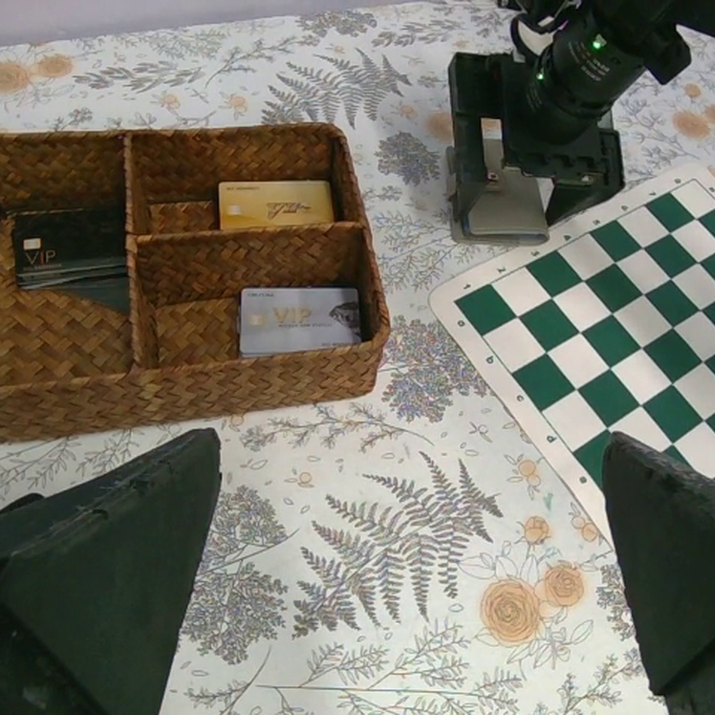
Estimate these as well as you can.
Which side of the image centre is crowded by the wicker basket at (51, 365), left or right? Answer: left
If a printed copy of the photo were rotated by 180 degrees once, where would the wicker basket at (51, 365) be, left or right? Answer: right
